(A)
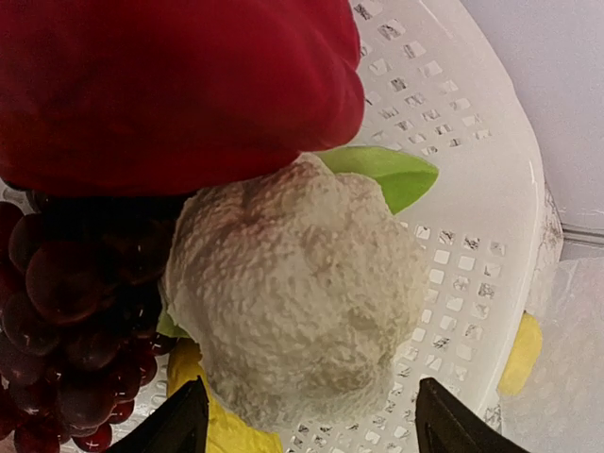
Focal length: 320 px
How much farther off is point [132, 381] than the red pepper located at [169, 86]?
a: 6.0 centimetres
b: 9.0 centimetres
a: 6.0 centimetres
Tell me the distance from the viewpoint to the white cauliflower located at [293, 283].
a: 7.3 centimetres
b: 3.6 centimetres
a: 7.3 centimetres
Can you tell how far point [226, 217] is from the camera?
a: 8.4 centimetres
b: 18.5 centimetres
a: 8.4 centimetres
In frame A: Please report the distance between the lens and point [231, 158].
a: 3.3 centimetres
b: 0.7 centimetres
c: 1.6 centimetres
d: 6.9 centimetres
d: 6.9 centimetres
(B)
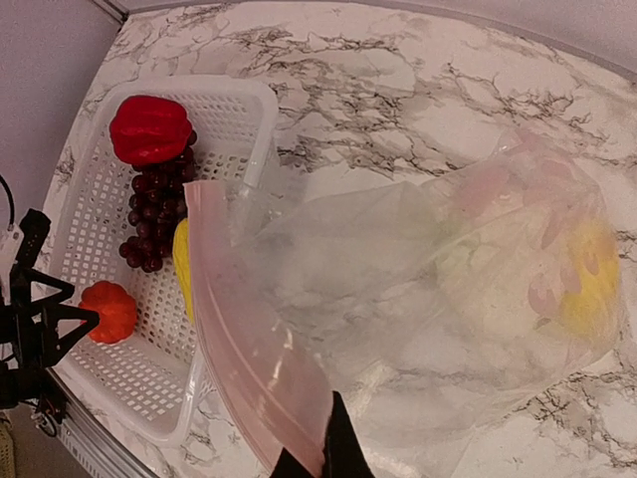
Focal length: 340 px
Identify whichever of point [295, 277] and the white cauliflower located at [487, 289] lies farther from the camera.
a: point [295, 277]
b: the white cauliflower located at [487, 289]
a: point [295, 277]
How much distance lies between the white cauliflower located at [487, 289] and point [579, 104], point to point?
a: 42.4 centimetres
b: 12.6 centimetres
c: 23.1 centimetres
c: 23.1 centimetres
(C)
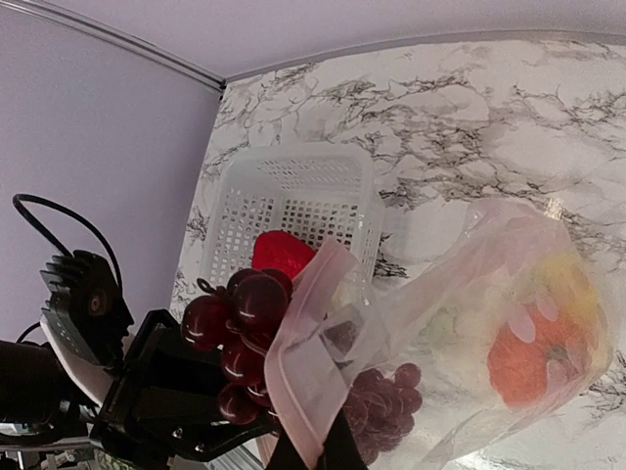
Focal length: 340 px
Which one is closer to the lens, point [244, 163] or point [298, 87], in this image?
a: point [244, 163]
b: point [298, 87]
a: point [244, 163]
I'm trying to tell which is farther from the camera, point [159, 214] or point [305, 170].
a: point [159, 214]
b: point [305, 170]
a: point [159, 214]
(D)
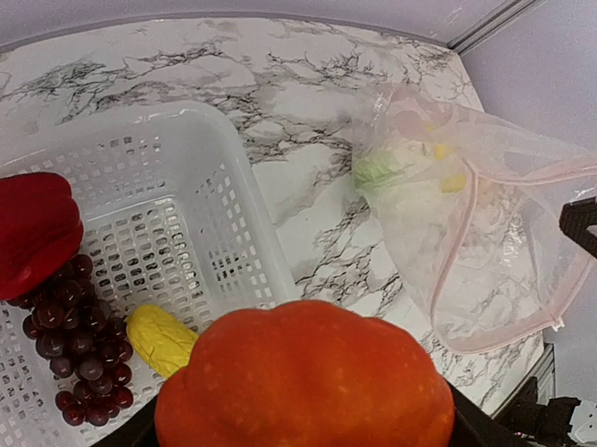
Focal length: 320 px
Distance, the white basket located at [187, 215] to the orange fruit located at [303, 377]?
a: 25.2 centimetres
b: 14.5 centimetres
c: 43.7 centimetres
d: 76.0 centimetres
a: 25.2 centimetres
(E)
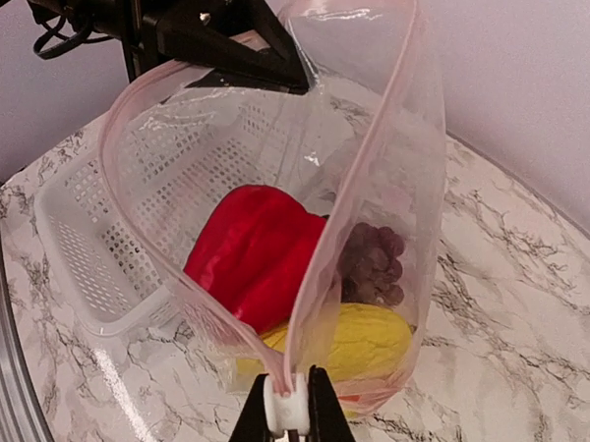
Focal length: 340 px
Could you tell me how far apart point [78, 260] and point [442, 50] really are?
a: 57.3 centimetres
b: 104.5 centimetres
a: 57.3 centimetres
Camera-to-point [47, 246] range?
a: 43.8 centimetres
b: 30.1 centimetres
b: 30.1 centimetres
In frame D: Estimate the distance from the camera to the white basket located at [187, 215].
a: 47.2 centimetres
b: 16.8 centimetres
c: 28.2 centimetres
c: 28.2 centimetres
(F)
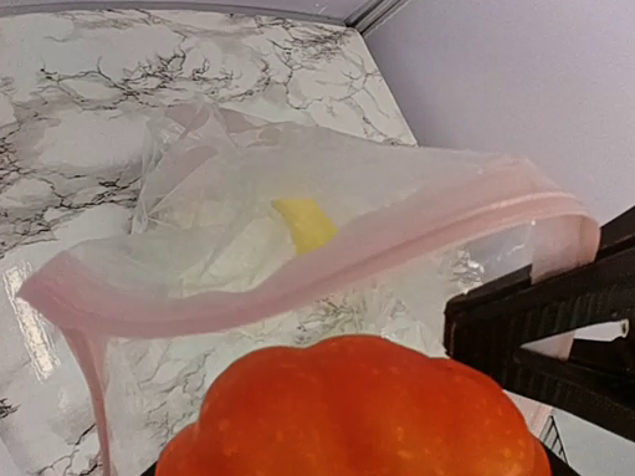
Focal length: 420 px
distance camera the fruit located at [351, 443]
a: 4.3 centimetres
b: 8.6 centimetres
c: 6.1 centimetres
c: 6.1 centimetres
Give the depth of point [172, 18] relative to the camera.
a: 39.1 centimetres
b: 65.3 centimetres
a: 39.1 centimetres
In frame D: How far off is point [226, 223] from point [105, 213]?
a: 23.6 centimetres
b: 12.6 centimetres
b: 12.6 centimetres
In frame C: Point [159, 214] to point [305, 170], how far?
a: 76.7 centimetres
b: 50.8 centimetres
b: 50.8 centimetres
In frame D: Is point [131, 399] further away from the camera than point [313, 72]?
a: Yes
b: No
b: No
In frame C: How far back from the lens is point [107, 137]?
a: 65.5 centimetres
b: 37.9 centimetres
a: 65.5 centimetres
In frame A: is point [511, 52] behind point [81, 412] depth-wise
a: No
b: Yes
b: Yes
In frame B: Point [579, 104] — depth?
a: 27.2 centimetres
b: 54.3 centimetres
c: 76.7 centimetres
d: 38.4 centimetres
a: 27.2 centimetres
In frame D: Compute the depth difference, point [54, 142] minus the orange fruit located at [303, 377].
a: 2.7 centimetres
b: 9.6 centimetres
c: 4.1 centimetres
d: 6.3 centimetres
b: 9.6 centimetres
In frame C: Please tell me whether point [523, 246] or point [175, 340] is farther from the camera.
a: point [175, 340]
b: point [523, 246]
b: point [523, 246]
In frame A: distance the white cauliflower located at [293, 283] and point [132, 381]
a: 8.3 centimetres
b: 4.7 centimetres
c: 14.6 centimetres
a: 8.3 centimetres
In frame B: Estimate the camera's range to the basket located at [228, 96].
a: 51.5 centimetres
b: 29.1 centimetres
b: 29.1 centimetres
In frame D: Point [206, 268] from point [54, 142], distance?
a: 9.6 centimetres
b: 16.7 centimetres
b: 16.7 centimetres
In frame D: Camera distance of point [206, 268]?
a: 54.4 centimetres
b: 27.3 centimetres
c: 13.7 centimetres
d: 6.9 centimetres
b: 27.3 centimetres
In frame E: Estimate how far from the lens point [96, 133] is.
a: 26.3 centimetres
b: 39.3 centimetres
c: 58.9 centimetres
c: 58.9 centimetres
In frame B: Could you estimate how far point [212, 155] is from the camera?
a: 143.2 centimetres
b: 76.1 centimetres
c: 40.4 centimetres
c: 40.4 centimetres
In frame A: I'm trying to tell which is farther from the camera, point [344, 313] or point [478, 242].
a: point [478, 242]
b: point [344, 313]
a: point [478, 242]
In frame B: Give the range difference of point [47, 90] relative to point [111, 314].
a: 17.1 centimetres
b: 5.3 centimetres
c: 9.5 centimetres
a: 17.1 centimetres
